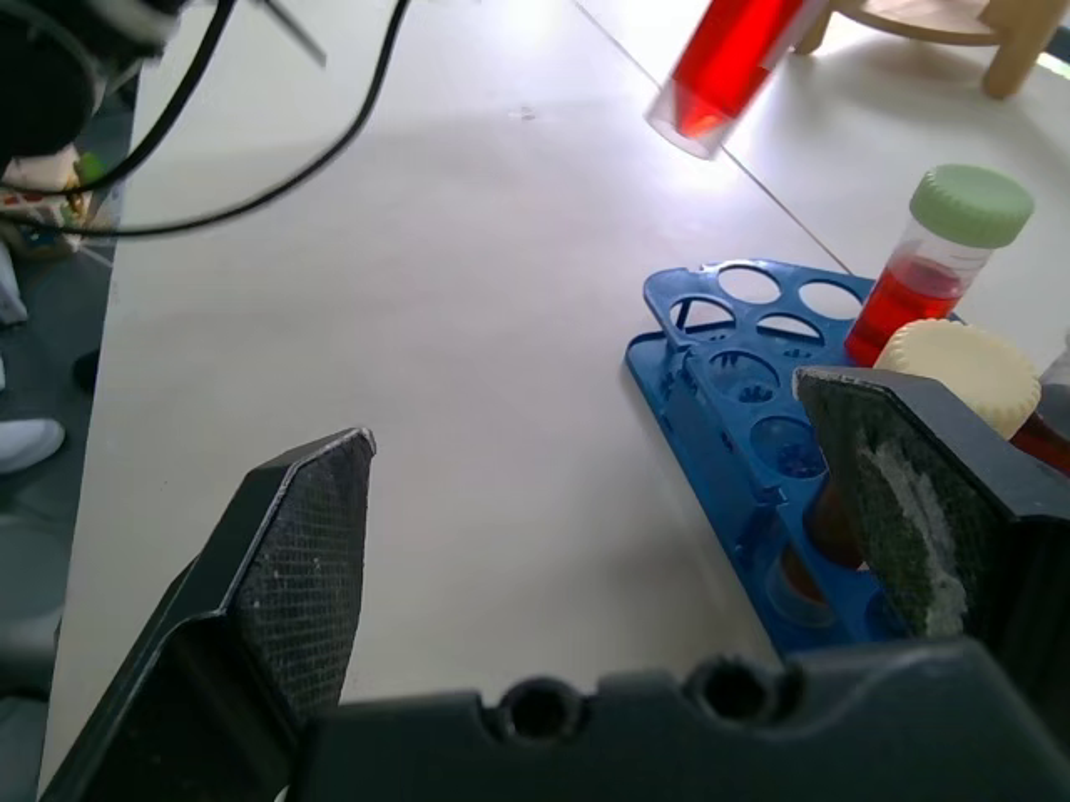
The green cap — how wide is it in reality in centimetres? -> 3.3 cm.
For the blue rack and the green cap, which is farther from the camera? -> The blue rack.
